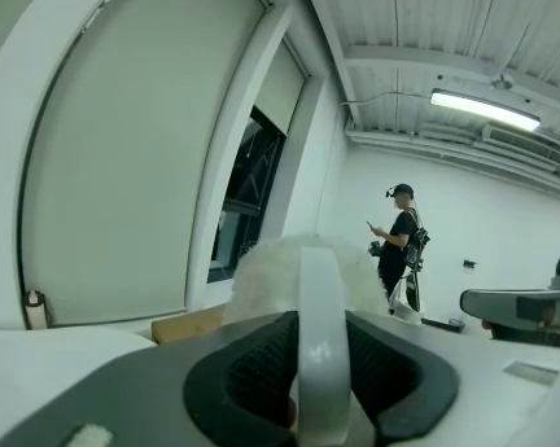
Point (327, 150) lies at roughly 7.4 feet from the camera.
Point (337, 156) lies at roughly 8.6 feet from the camera.
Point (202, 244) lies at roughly 3.5 feet from the camera.
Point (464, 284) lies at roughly 6.8 feet from the camera.
